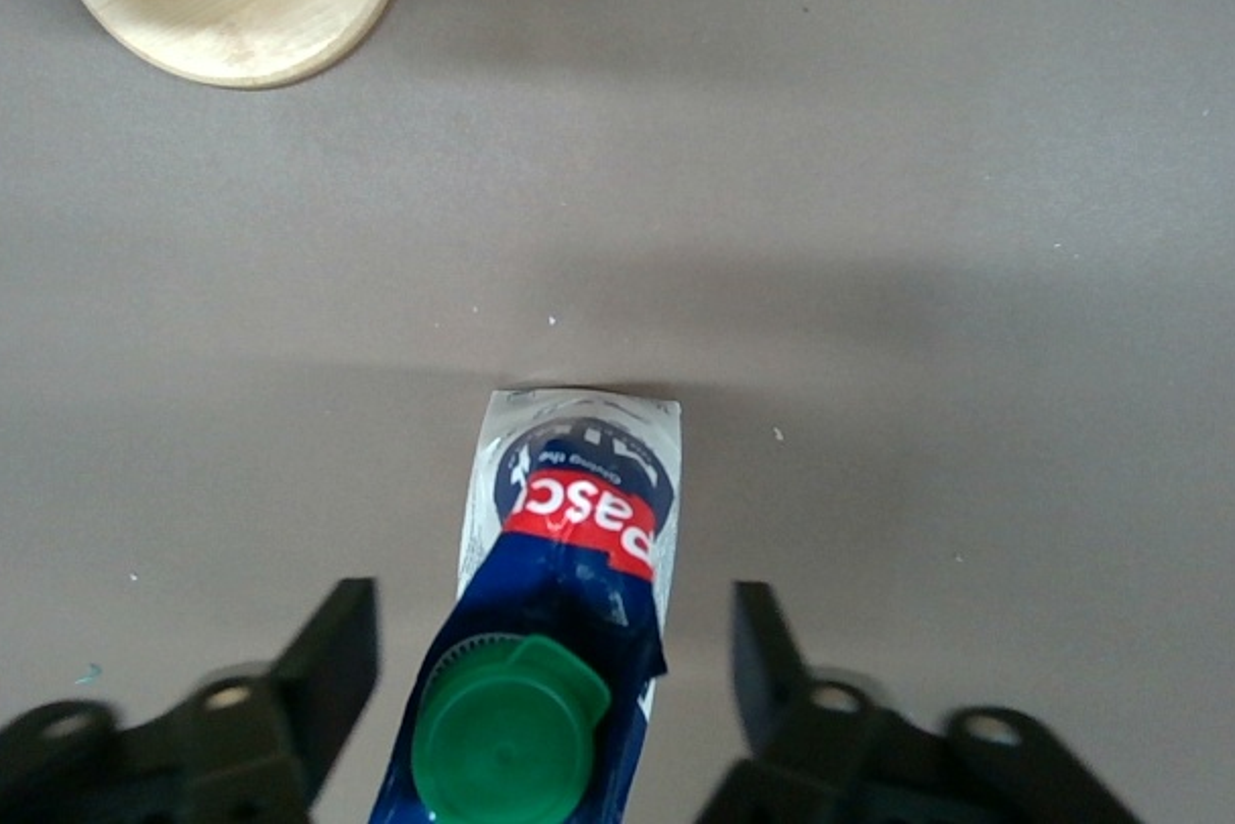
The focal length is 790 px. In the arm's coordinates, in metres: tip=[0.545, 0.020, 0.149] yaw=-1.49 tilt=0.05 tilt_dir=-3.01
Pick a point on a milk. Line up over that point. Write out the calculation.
Milk: pixel (566, 582)
Going straight down, the gripper lands at: (553, 642)
Error right in the picture: about 0.005 m
Error up in the picture: about 0.022 m
Picture right, in the arm's axes = (cos(yaw), sin(yaw)) = (cos(-1.49), sin(-1.49)) = (0.081, -0.997)
Picture up, in the arm's axes = (-sin(yaw), cos(yaw)) = (0.997, 0.081)
Move = error right * picture right + error up * picture up = 0.005 * (0.081, -0.997) + 0.022 * (0.997, 0.081) = (0.022, -0.003) m
Target = tip + move = (0.545, 0.020) + (0.022, -0.003) = (0.567, 0.017) m
Distance to move = sqrt(0.022^2 + (-0.003)^2) = 0.022 m
Lined up before moving (within 0.02 m)? 0.022 >= 0.02, so no
